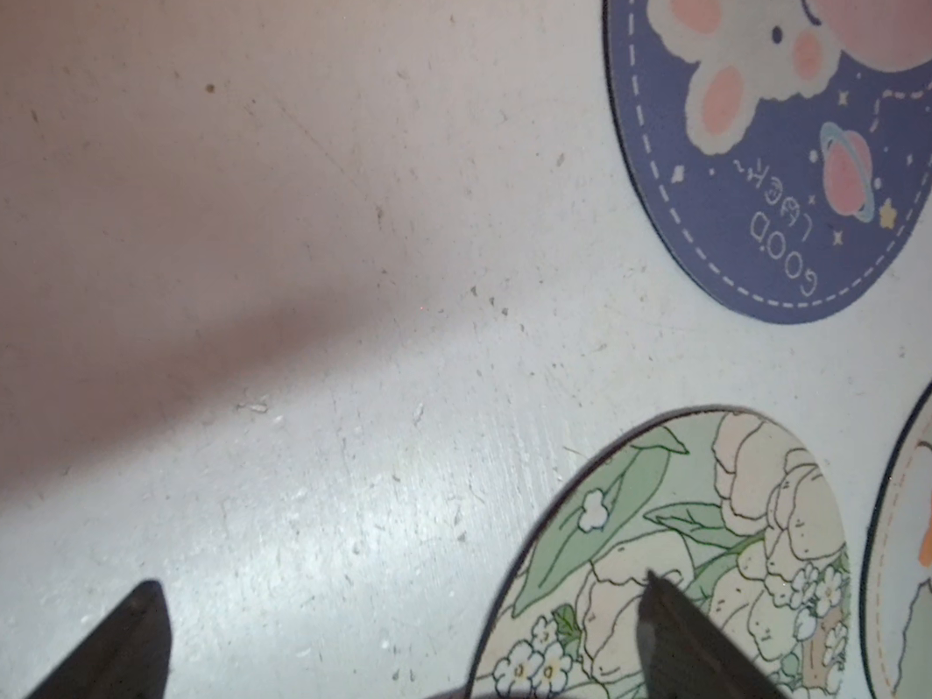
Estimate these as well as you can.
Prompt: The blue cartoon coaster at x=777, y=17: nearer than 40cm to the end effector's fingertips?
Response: Yep

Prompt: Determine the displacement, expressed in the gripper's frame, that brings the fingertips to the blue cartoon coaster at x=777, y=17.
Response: Right: 12.5cm, up: 7.5cm, forward: 14.5cm

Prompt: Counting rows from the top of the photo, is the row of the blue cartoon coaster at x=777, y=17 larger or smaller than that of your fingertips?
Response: Smaller

